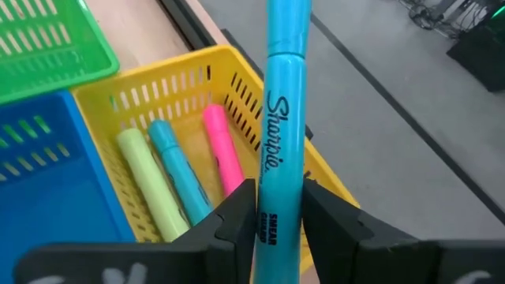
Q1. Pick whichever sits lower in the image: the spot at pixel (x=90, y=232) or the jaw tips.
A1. The spot at pixel (x=90, y=232) is lower in the image.

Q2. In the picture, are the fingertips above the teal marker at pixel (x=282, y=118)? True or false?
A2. False.

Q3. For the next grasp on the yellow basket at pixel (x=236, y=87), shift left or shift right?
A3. From what I can see, left.

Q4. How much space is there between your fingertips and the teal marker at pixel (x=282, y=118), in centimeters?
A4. I estimate 3.3 cm.

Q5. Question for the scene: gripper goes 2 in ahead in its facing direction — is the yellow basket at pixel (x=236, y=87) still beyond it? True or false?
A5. True.

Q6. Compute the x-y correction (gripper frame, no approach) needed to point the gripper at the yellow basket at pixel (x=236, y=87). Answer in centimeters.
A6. It's 2.4 cm left and 2.7 cm up in the gripper's frame.

